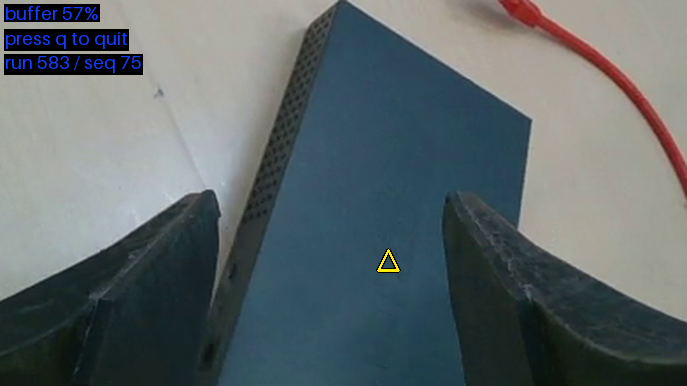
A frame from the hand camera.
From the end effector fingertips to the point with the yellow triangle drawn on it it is 8.3 cm.
